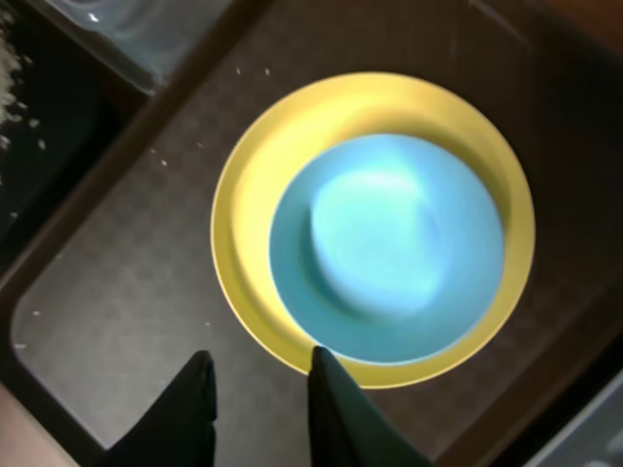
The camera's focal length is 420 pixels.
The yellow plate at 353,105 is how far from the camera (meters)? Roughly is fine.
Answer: 0.25 meters
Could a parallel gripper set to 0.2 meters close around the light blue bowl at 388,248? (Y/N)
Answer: Y
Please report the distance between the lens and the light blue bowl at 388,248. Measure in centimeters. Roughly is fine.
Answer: 25 centimeters
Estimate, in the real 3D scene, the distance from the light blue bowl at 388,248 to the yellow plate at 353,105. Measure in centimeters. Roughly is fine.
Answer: 9 centimeters
